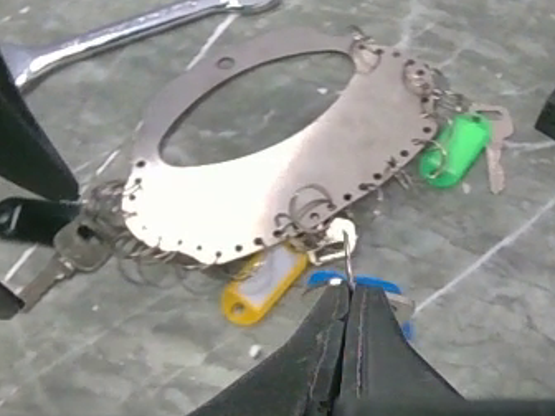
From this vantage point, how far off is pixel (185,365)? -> Estimated at 12.7 in.
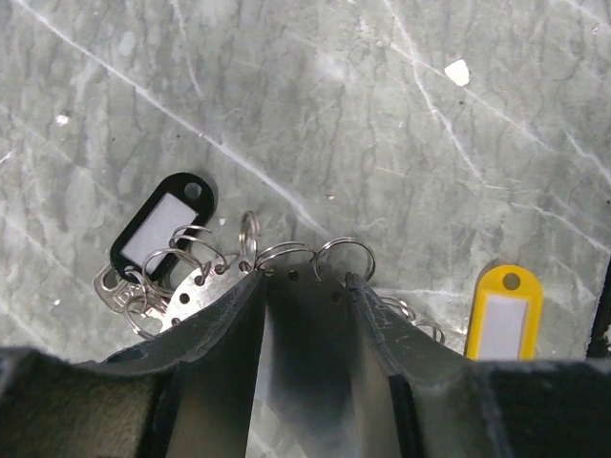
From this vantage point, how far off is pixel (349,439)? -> Estimated at 6.1 in.
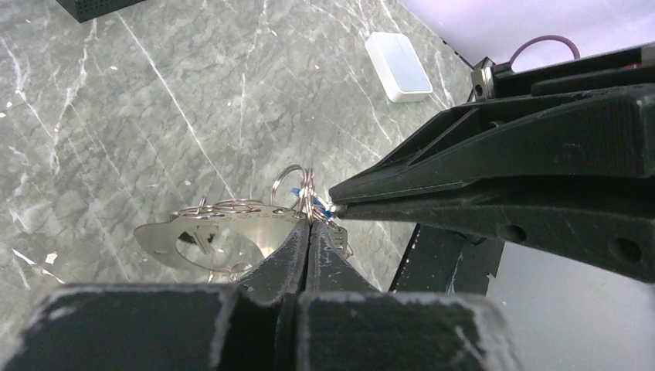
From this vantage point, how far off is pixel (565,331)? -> Estimated at 17.4 in.
